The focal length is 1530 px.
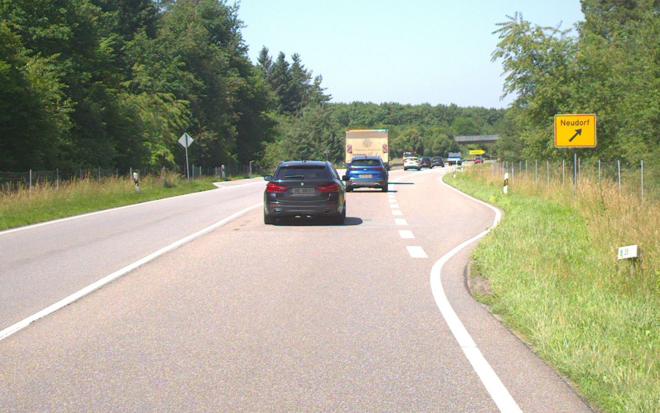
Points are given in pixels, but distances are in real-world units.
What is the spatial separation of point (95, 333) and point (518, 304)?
4517 mm

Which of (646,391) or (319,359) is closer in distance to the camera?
(646,391)

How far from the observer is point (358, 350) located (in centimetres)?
1225

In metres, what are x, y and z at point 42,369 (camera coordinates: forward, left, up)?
(10.97, 2.05, -1.15)

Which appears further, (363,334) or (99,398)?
(363,334)

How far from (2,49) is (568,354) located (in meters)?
49.9

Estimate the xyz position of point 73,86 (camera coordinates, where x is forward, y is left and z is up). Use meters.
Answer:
(66.96, 11.23, 5.22)

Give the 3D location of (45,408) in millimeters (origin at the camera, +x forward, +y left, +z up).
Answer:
(9347, 1729, -1216)

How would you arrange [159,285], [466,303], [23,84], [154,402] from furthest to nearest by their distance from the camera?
1. [23,84]
2. [159,285]
3. [466,303]
4. [154,402]

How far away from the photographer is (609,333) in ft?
40.8

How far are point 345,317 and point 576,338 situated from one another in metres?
3.26

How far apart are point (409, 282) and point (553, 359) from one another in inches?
291

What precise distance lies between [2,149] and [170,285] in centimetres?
4122

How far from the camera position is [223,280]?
18912 mm

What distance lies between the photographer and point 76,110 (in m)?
68.1

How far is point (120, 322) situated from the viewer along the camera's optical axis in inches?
559

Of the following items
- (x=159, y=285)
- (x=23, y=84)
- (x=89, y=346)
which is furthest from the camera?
(x=23, y=84)

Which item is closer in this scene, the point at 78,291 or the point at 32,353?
the point at 32,353

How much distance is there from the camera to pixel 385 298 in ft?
54.8

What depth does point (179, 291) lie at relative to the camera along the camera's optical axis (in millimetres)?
17465

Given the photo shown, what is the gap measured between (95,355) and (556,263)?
30.0 feet

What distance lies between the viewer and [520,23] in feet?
241

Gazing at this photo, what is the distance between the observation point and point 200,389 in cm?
1012
